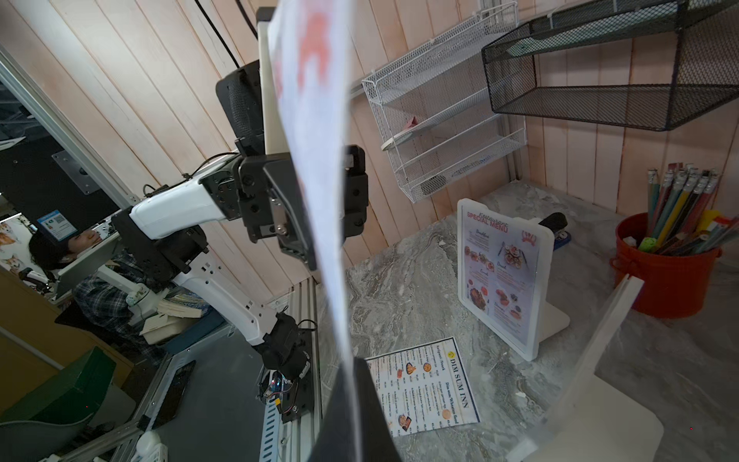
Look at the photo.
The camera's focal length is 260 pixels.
**depth of the surface at 231,303
Give it in centimeters. Number only.**
46.9

**How far away from the viewer does the surface at 516,347 sit (centimeters)? Number only.**
43.9

**How far into the scene is the surface at 192,27, counting from the camera (centimeters)? Number only.**
58.1

**How far is the surface at 514,420 from me, looking through this camera (centimeters)? Number only.**
37.3

**Would you say the surface at 263,323 sits under 20 cm away from the camera? True or false?**
false

**What distance separates the surface at 418,345 from the camera (centimeters)? Number only.**
52.7

